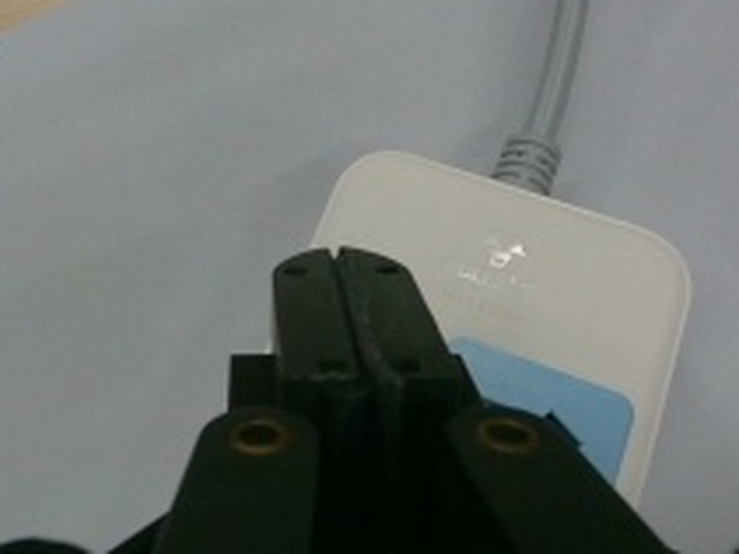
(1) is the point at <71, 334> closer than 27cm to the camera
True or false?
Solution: True.
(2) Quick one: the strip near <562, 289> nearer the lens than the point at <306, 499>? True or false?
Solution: False.
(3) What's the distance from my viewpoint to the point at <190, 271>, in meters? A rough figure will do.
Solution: 0.18m.
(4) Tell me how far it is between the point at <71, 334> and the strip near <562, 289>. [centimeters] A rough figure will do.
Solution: 11cm.
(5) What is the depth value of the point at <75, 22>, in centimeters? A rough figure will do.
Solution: 21cm.
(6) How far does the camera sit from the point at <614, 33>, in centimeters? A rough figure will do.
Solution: 20cm.
